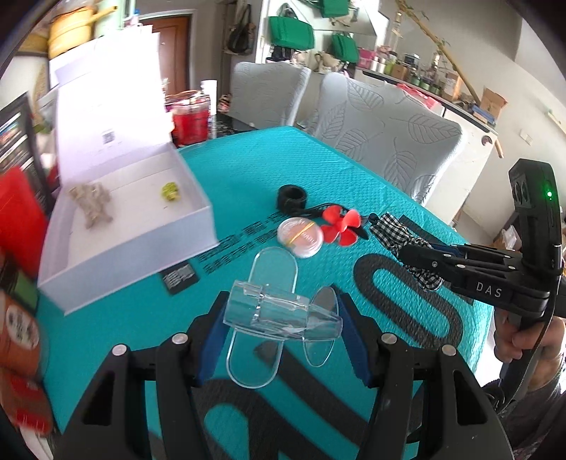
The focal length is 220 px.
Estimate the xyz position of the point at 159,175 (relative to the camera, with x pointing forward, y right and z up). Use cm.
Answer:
(32.8, -21.7, 11.3)

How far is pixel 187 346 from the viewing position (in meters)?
0.069

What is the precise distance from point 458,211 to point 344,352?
1983 millimetres

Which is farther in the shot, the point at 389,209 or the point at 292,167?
the point at 292,167

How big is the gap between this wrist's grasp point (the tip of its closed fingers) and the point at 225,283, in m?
0.099

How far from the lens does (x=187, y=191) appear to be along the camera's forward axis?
10.99 inches

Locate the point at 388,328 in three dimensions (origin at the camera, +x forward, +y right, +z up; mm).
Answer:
(191, 110, -92)

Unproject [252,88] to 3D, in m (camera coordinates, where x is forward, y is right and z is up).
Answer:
(0.784, -0.128, 0.661)

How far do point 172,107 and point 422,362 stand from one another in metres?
0.538

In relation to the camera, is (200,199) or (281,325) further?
(200,199)

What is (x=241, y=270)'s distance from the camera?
22.6cm

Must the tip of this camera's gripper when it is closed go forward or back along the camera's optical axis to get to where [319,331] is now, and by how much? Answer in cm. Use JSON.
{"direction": "back", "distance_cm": 3.9}

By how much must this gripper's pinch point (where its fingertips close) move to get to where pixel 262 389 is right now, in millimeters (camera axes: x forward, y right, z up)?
(16, -16, -87)

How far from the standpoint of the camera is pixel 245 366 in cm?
15.8

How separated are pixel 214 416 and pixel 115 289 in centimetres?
16.5

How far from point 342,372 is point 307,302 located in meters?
0.115

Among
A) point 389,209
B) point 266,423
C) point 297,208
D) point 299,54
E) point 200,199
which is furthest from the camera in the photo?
point 299,54

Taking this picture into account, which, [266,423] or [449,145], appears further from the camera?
[449,145]

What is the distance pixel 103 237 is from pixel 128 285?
0.330 ft

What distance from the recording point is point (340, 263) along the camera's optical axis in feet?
0.807

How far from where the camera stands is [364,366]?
67 millimetres

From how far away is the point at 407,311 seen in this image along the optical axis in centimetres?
20.5

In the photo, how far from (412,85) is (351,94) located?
1079mm

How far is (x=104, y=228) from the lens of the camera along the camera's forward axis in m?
0.235

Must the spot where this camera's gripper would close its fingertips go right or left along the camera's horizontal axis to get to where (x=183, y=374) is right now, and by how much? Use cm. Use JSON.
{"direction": "left", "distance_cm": 3.2}

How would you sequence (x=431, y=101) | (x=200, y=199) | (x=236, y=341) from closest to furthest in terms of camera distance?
(x=236, y=341) → (x=200, y=199) → (x=431, y=101)

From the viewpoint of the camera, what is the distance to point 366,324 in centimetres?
8.4
